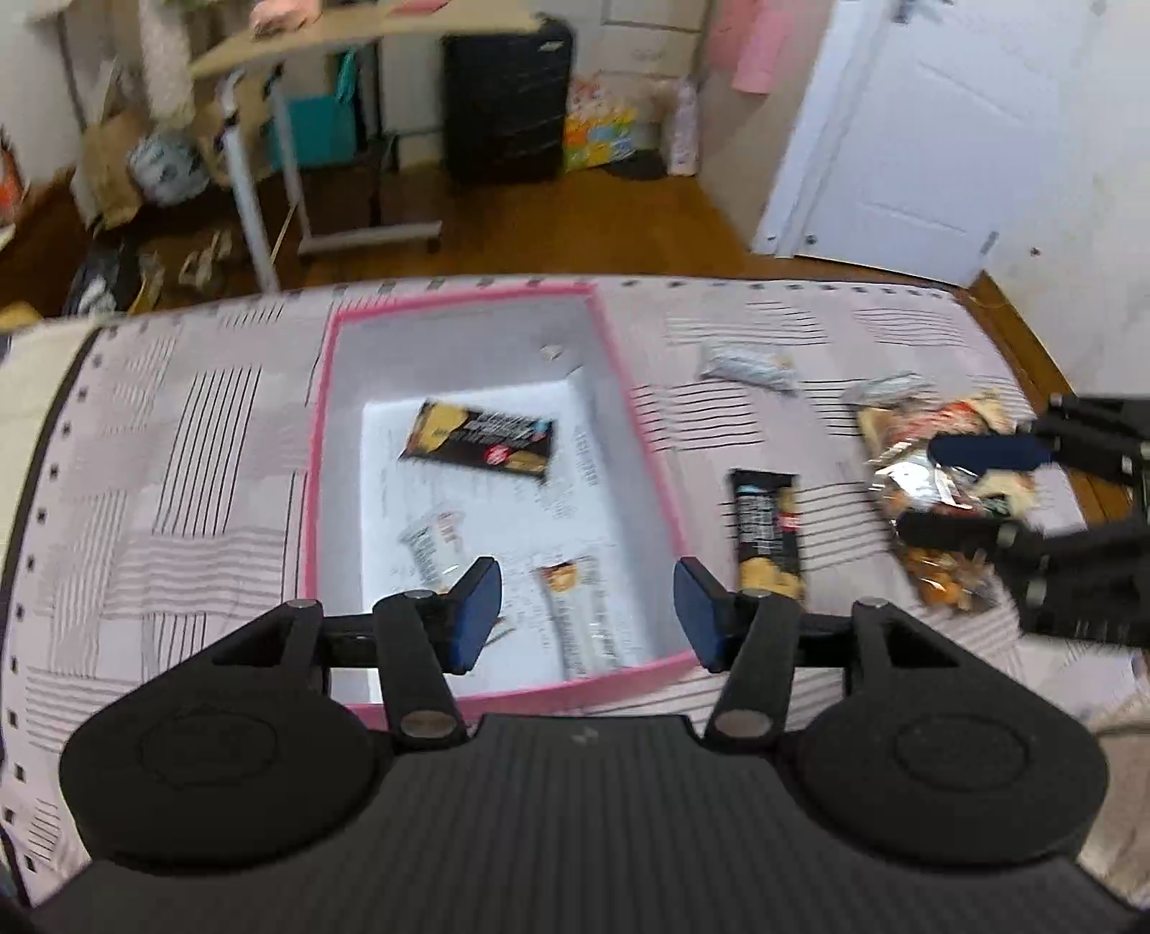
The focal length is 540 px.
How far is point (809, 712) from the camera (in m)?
0.324
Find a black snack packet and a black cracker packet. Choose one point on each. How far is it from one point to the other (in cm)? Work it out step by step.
Black snack packet: pixel (764, 497), depth ≈ 41.8 cm
Black cracker packet: pixel (449, 432), depth ≈ 42.6 cm
Difference across the image ≈ 26.0 cm
Depth difference = 42.6 - 41.8 = 0.8 cm
Total distance = √(difference across the image² + depth difference²) = √(26.0² + 0.8²) = 26.0 cm
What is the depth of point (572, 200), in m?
1.497
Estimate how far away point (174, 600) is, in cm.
31.2
